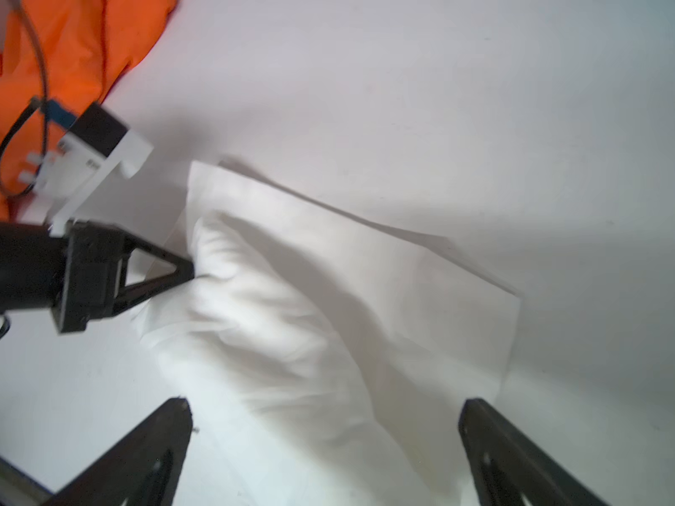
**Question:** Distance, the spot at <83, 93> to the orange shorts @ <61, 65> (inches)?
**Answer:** 1.4 in

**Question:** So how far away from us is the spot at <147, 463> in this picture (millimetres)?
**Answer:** 73 mm

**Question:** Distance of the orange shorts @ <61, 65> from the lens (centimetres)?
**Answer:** 33.7 cm

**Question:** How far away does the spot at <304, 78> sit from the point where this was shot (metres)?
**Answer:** 0.307 m

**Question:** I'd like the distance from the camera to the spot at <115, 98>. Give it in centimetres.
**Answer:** 36.7 cm

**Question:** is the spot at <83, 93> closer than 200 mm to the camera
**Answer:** no

